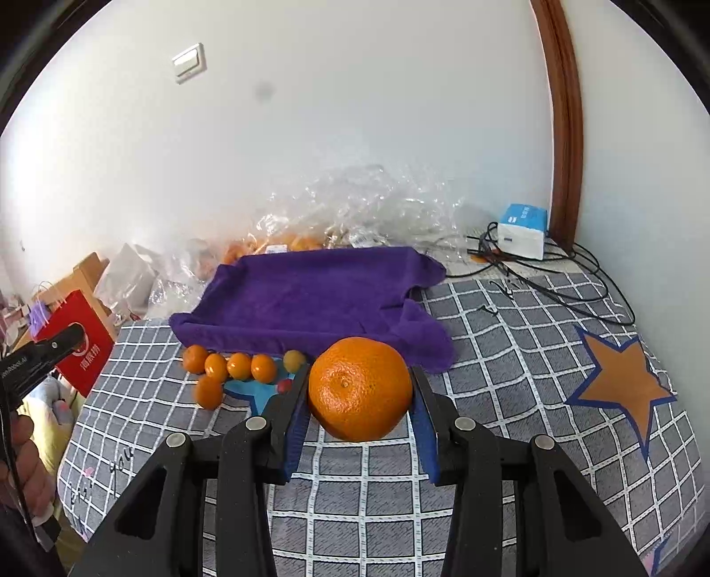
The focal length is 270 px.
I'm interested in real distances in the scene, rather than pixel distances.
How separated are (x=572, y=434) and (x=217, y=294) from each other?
522 millimetres

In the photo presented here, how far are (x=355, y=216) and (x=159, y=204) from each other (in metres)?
0.560

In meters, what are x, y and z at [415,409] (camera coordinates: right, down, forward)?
(0.020, 0.039, 0.094)

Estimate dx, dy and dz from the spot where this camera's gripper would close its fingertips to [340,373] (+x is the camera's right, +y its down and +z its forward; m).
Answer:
(-0.008, -0.011, -0.034)

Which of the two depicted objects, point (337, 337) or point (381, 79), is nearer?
point (337, 337)

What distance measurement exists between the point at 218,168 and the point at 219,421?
21.46 inches

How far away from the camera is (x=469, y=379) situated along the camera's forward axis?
0.841ft

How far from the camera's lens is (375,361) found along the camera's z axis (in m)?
0.099

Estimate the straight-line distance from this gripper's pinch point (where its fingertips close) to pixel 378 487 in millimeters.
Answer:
129

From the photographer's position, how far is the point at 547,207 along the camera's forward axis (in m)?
0.508

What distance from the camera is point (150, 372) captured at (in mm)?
326

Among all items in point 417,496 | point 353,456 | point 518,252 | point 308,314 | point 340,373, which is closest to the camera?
point 340,373

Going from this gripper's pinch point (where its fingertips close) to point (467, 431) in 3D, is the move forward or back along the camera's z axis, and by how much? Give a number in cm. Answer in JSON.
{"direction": "back", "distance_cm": 5.9}

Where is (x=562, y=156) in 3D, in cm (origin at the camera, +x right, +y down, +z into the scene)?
(43.1, -31.2, 40.4)

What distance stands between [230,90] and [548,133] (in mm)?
701

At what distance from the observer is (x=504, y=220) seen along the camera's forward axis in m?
0.424

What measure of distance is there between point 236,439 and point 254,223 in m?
0.544

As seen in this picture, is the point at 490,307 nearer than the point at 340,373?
No

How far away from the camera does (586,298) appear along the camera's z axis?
31.2 centimetres

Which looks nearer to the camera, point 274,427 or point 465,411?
point 274,427

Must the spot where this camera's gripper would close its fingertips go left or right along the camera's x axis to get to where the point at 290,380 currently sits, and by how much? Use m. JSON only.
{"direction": "left", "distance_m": 0.075}

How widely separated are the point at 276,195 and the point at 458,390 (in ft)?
1.551

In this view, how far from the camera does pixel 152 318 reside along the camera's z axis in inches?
16.56

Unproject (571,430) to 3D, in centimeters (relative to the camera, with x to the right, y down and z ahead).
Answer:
(19.4, 11.9, 17.5)

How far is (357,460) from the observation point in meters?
0.209

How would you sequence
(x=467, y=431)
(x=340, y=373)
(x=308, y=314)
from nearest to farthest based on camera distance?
(x=467, y=431) → (x=340, y=373) → (x=308, y=314)

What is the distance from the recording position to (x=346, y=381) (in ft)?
0.306
